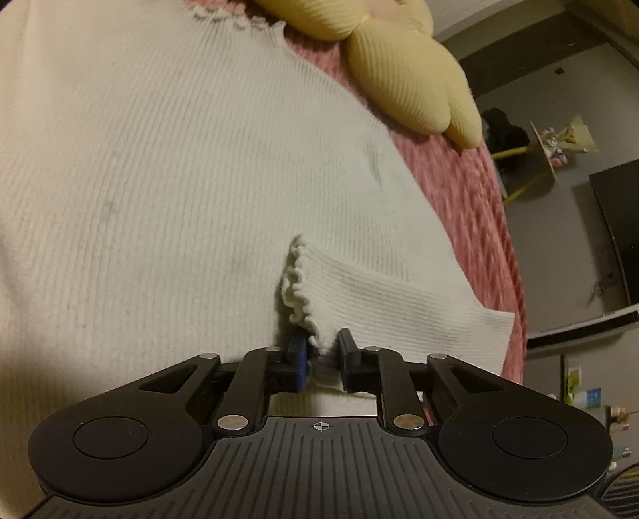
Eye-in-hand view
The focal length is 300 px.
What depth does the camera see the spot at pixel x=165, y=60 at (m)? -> It's 0.121m away.
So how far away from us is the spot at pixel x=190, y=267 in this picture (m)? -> 0.112m, roughly.
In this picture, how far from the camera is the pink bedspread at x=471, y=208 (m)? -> About 0.355m from the camera.
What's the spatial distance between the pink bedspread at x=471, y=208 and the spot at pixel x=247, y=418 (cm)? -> That's roughly 38.0cm.
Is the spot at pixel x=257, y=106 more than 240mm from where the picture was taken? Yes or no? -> No
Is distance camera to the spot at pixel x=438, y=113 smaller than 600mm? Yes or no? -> Yes
